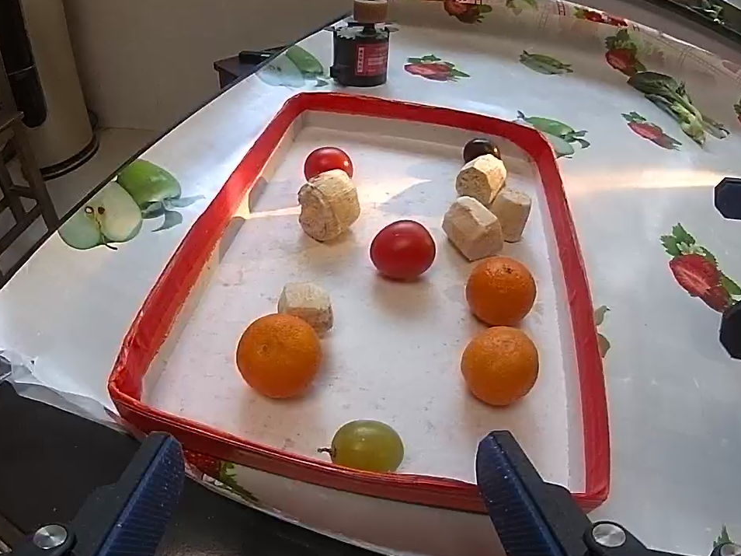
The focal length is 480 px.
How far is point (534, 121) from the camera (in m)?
0.416
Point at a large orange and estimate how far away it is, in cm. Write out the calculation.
Position in the image: (276, 350)
Edge pixels: (259, 393), (297, 317)
Span in pixels = sqrt((297 - 259)^2 + (393 - 317)^2) = 85 px
Real span ≈ 3.5 cm
Depth = focal length * real span / span in pixels = 480 * 3.5 / 85 = 19.8 cm
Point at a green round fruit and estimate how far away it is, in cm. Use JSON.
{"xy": [147, 181], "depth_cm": 30.5}
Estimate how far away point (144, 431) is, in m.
0.177
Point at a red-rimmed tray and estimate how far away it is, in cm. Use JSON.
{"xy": [151, 336], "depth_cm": 20.8}
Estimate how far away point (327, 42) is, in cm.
49.8
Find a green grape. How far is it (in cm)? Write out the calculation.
Position in the image: (367, 445)
Edge pixels: (332, 437), (403, 453)
Span in pixels = sqrt((403 - 332)^2 + (453 - 437)^2) = 73 px
Real span ≈ 2.8 cm
Depth = focal length * real span / span in pixels = 480 * 2.8 / 73 = 18.4 cm
